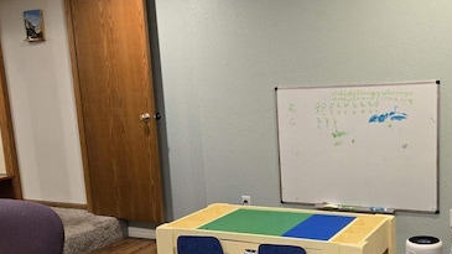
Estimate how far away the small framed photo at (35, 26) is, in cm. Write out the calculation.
Opposite edges: (32, 9), (35, 42)
Actual size ≈ 31.3 cm
Size in the image = √((35 - 32)² + (42 - 9)²) = 33 px
Focal length ≈ 540 px
Distance = focal length · actual size / size in the image = 540 · 31.3 / 33 = 512.2 cm
